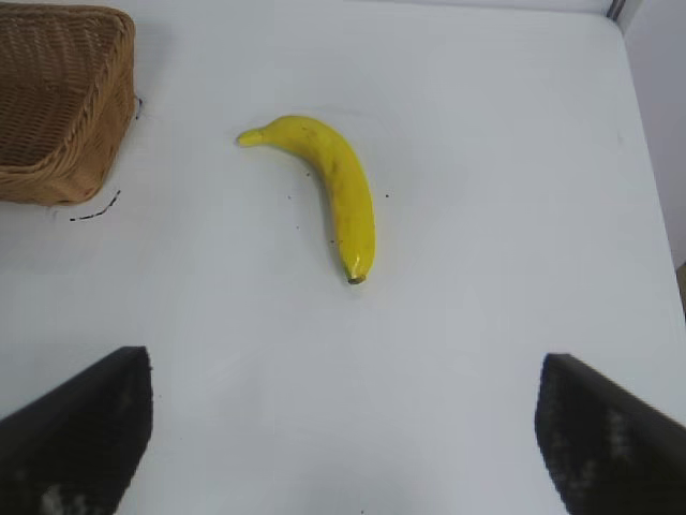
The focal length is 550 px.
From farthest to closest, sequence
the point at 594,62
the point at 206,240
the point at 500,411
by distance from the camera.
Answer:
1. the point at 594,62
2. the point at 206,240
3. the point at 500,411

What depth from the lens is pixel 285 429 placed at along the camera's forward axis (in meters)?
0.388

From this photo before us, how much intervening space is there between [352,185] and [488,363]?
0.578ft

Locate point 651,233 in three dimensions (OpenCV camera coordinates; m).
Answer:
(0.254, -0.010, 0.463)

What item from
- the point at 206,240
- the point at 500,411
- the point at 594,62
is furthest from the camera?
the point at 594,62

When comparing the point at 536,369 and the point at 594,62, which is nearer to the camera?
the point at 536,369

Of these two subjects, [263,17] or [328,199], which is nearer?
[328,199]

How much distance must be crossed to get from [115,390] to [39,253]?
41.8 cm

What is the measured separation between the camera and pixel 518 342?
16.42 inches

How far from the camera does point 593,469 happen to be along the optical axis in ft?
0.328

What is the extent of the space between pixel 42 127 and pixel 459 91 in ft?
1.299

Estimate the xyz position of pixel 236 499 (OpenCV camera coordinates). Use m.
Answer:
(-0.073, 0.168, 0.366)

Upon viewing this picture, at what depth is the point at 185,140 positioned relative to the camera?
0.522 metres

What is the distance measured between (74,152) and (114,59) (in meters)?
0.090

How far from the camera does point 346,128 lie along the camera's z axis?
52.8cm

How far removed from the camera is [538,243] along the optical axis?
46.1 cm

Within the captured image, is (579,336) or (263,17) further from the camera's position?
(263,17)

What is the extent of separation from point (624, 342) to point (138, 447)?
0.394 m

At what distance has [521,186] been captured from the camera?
49.1 cm

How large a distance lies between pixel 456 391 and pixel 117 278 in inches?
11.09

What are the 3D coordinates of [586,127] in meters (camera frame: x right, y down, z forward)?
(0.227, -0.112, 0.523)

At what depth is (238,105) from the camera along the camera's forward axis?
543 mm

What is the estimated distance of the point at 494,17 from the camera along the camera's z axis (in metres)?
0.604
